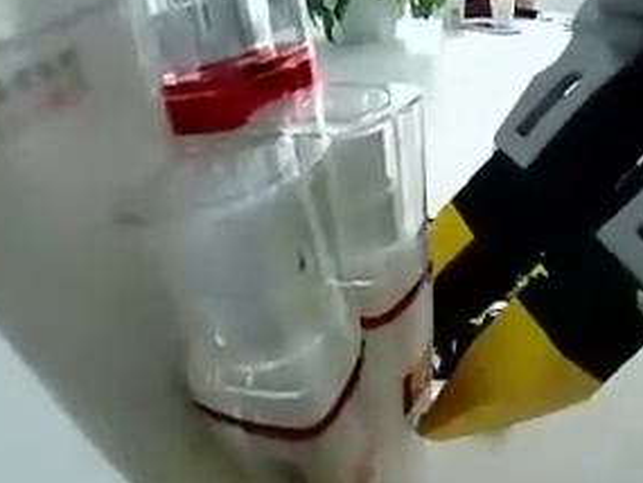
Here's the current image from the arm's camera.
Between the surface at [517, 154] and the surface at [224, 344], the one closer to the camera is the surface at [224, 344].
Between the surface at [10, 477] and the surface at [488, 143], the one closer to the camera is the surface at [10, 477].
In the comparison between the surface at [14, 468] and the surface at [256, 21], the closer to the camera is the surface at [256, 21].
The distance separating the surface at [14, 468] and the surface at [517, 154] is roughly 234 mm.
In this image, the depth of the surface at [251, 366] is roughly 70 mm.
The straight-line distance between the surface at [488, 143] and the surface at [256, 21] is 319 mm.
